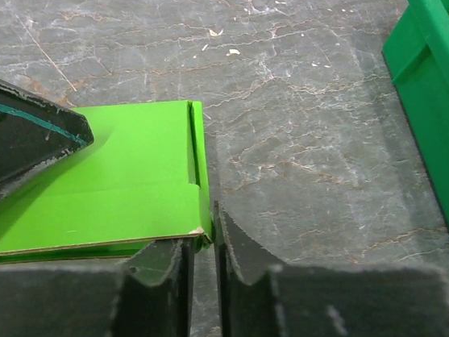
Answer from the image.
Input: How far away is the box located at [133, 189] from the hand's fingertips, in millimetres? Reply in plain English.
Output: Straight-line range from the fingertips to the box located at [133, 189]: 43 mm.
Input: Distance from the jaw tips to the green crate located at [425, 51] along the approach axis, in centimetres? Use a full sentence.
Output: Moving straight along its axis, the tool tip reaches the level of the green crate located at [425, 51] after 10.5 cm.
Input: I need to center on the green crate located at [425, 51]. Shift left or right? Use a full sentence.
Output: To bring the tool in line with the green crate located at [425, 51], nudge it right.
